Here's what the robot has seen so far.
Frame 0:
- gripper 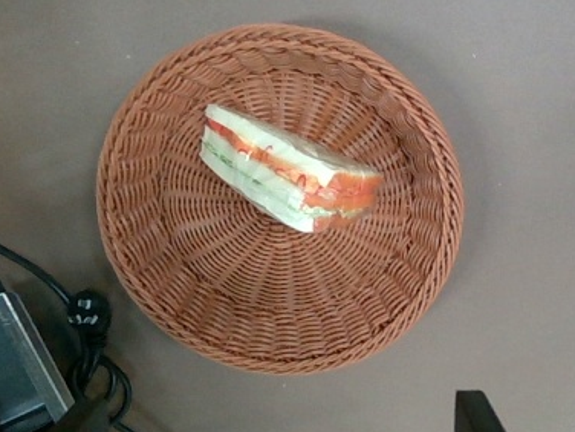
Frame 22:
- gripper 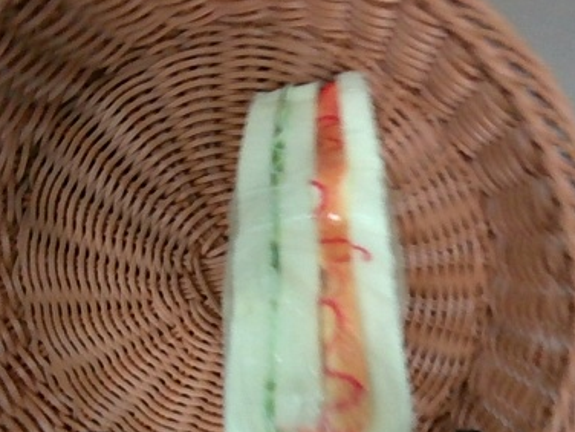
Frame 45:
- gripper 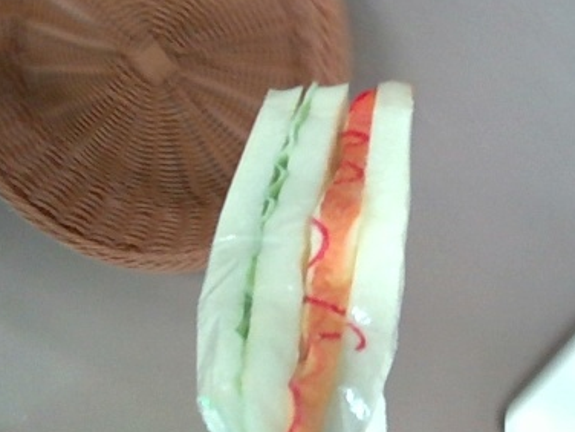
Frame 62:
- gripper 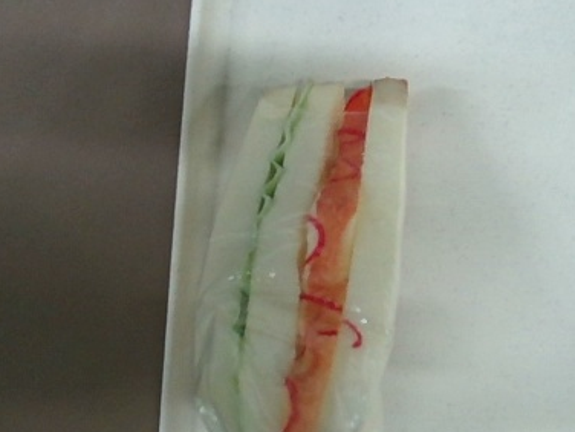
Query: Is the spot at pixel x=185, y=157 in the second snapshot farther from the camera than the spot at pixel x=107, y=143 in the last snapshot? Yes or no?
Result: yes
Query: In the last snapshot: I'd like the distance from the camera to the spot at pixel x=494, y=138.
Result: about 7.9 inches
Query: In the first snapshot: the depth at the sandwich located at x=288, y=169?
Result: about 18.1 inches
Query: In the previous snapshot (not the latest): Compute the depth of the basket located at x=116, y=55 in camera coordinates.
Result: about 17.6 inches
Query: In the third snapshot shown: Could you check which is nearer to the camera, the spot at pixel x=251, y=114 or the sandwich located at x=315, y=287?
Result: the sandwich located at x=315, y=287
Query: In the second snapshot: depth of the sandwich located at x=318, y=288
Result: about 8.3 inches
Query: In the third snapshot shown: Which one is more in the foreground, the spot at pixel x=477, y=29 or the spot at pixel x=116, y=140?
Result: the spot at pixel x=477, y=29
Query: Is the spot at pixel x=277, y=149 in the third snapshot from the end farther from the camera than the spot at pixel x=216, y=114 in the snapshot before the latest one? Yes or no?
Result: no
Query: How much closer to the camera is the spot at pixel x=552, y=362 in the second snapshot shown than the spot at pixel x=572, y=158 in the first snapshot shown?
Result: 10.4 inches
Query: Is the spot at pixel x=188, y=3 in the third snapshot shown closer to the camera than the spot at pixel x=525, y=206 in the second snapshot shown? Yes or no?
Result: no
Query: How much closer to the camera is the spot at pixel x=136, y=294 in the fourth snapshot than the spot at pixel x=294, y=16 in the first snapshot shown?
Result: 9.3 inches
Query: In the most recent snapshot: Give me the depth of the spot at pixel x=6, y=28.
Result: about 8.7 inches
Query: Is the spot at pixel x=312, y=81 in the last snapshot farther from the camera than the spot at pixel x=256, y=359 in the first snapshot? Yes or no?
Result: no
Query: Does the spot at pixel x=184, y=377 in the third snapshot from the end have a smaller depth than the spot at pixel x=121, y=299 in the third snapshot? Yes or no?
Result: yes
